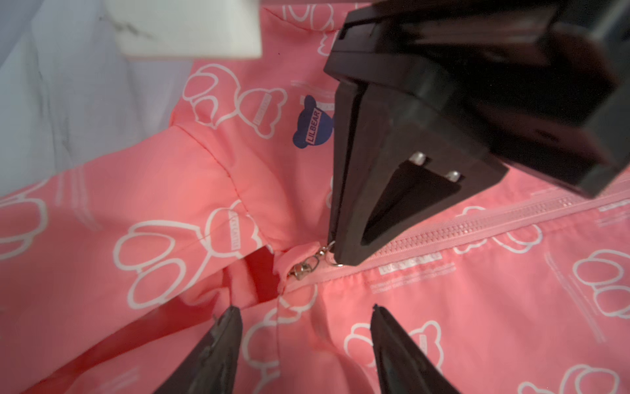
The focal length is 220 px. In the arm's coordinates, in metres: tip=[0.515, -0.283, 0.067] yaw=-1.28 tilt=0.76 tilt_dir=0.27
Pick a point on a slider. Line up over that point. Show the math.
Slider: pixel (299, 270)
Spot straight below the gripper: (311, 306)
Error right in the image ≈ -0.007 m
Error up in the image ≈ 0.018 m
Image right, in the arm's axes = (cos(yaw), sin(yaw)) = (cos(-1.28), sin(-1.28)) = (0.287, -0.958)
Image up, in the arm's axes = (-sin(yaw), cos(yaw)) = (0.958, 0.287)
Move = error right × image right + error up × image up = -0.007 × (0.287, -0.958) + 0.018 × (0.958, 0.287) = (0.015, 0.012) m
Goal = tip + move = (0.515, -0.283) + (0.015, 0.012) = (0.530, -0.271) m
Length of the move = √(0.015² + 0.012²) = 0.019 m
Already lined up (within 0.02 m)? 0.019 < 0.02, so yes
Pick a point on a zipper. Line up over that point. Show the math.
Zipper: pixel (477, 222)
Spot straight below the gripper: (311, 306)
Error right in the image ≈ 0.108 m
Error up in the image ≈ 0.045 m
Image right, in the arm's axes = (cos(yaw), sin(yaw)) = (cos(-1.28), sin(-1.28)) = (0.287, -0.958)
Image up, in the arm's axes = (-sin(yaw), cos(yaw)) = (0.958, 0.287)
Move = error right × image right + error up × image up = 0.108 × (0.287, -0.958) + 0.045 × (0.958, 0.287) = (0.074, -0.091) m
Goal = tip + move = (0.515, -0.283) + (0.074, -0.091) = (0.589, -0.374) m
Length of the move = √(0.074² + (-0.091)²) = 0.117 m
Already lined up (within 0.02 m)? 0.117 ≥ 0.02, so no
